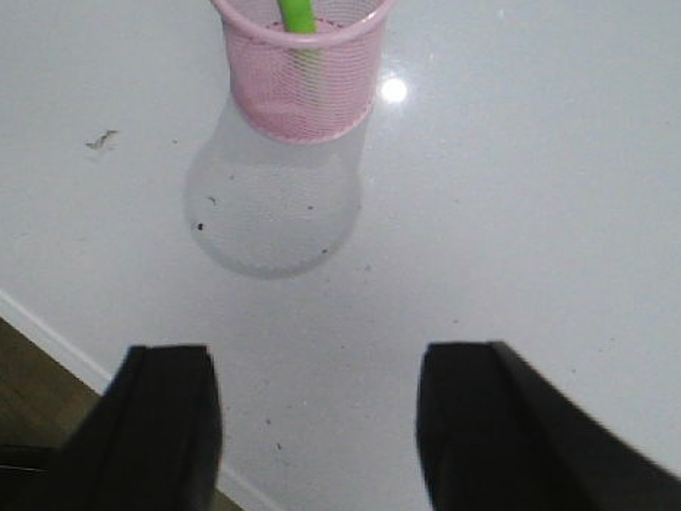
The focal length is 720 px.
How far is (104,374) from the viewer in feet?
1.128

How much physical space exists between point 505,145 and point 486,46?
6.5 centimetres

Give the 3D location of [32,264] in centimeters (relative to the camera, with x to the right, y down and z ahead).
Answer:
(-15.5, 0.4, 35.9)

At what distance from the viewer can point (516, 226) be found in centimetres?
37.8

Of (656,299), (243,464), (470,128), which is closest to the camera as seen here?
(243,464)

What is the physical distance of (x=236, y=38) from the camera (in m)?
0.312

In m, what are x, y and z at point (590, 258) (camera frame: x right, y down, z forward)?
(0.126, 0.001, 0.374)

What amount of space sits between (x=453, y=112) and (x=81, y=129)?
0.672 ft

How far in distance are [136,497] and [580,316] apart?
0.315 metres

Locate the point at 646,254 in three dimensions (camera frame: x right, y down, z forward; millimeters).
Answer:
(154, -1, 377)

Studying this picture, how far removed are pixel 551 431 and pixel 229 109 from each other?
332 mm

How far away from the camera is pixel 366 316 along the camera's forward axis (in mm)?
359

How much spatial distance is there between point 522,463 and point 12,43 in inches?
15.84

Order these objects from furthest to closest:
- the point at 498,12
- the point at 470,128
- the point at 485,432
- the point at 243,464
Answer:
the point at 498,12, the point at 470,128, the point at 243,464, the point at 485,432

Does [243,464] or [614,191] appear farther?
[614,191]

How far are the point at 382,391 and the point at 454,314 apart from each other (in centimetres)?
5.3

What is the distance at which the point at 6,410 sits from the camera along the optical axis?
1081mm

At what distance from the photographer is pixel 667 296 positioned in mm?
370

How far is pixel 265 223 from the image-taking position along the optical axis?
37.2 cm

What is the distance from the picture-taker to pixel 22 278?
356 mm

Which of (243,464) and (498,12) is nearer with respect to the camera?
(243,464)

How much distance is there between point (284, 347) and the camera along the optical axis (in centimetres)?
35.2

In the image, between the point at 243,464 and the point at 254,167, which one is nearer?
the point at 243,464
